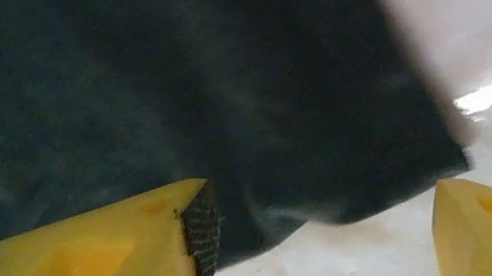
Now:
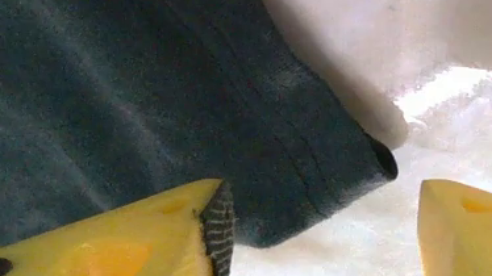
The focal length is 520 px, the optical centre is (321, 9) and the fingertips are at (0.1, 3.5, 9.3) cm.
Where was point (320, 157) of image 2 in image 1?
[404, 148]
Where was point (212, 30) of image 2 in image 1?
[332, 33]
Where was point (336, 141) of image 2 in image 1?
[418, 137]
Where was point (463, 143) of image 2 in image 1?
out of view
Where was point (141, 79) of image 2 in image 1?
[262, 73]
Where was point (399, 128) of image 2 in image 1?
[473, 129]
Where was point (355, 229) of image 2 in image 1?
[416, 217]
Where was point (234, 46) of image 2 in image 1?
[350, 51]
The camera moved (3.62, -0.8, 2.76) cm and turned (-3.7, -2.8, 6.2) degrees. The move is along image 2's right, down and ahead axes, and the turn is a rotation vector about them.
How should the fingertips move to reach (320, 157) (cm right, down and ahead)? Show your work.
Same point in image 1: (404, 148)
Lens distortion: small
Corrected for the turn = (404, 148) rotated by (3.7, 2.8, -6.2) degrees = (442, 103)
Shift in x = 442 - 320 = 122 px
Pixels from centre = 442 - 321 = 121 px
Depth = (focal length · move right - pixels from centre · move ahead) / shift = (520 · 3.62 - 121 · 2.76) / 122 = (1882.4 - 333.96) / 122 = 1548.44 / 122 = 12.7 cm
Right of the camera = (x - centre x) · depth / focal length = (320 - 321) · 12.7 / 520 = 0.0 cm
Down from the camera = (y - centre y) · depth / focal length = (157 - 9) · 12.7 / 520 = 3.6 cm
From the fingertips = (right, down, depth) - fingertips = (0.0, 3.6, 12.7) - (0.1, 3.5, 9.3) = (-0.1, 0.1, 3.4) cm
Would closing now pinch that exact spot? no
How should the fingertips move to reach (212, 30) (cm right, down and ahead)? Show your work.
Same point in image 1: (332, 33)
Lens distortion: small
Corrected for the turn = (332, 33) rotated by (3.7, 2.8, -6.2) degrees = (358, -3)
Shift in x = 358 - 212 = 146 px
Pixels from centre = 358 - 321 = 37 px
Depth = (focal length · move right - pixels from centre · move ahead) / shift = (520 · 3.62 - 37 · 2.76) / 146 = (1882.4 - 102.12) / 146 = 1780.28 / 146 = 12.2 cm
Right of the camera = (x - centre x) · depth / focal length = (212 - 321) · 12.2 / 520 = -2.6 cm
Down from the camera = (y - centre y) · depth / focal length = (30 - 9) · 12.2 / 520 = 0.5 cm
From the fingertips = (right, down, depth) - fingertips = (-2.6, 0.5, 12.2) - (0.1, 3.5, 9.3) = (-2.7, -3.0, 2.9) cm
Would closing now pinch that exact spot? no
